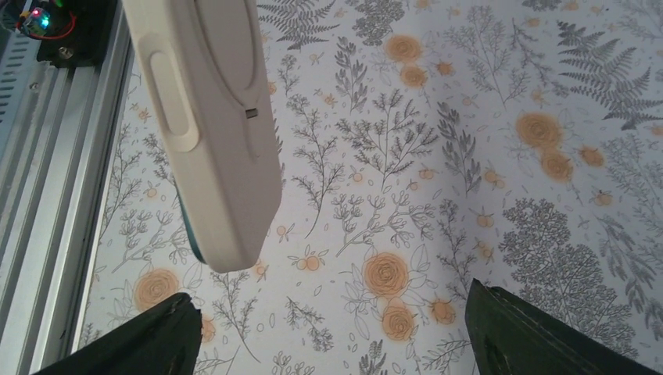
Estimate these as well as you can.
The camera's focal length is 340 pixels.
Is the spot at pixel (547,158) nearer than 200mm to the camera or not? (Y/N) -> N.
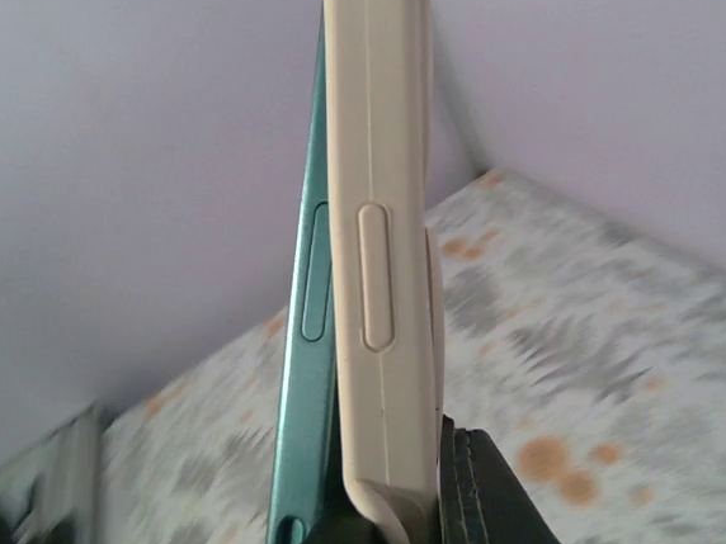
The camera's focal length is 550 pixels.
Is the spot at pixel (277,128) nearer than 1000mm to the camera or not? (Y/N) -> Y.
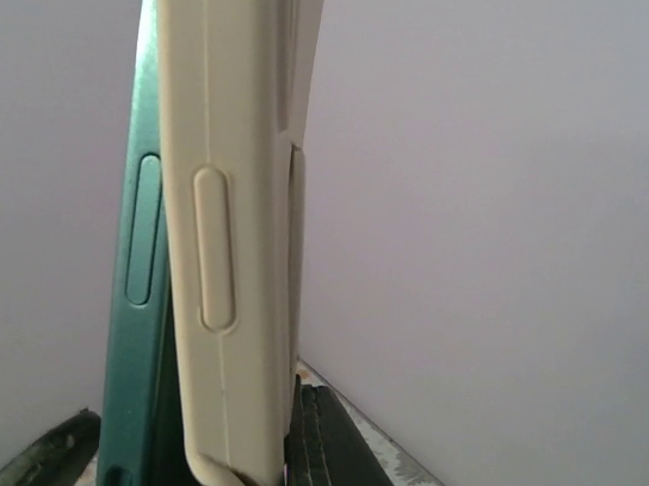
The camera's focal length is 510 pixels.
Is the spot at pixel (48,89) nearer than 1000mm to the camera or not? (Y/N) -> Y.
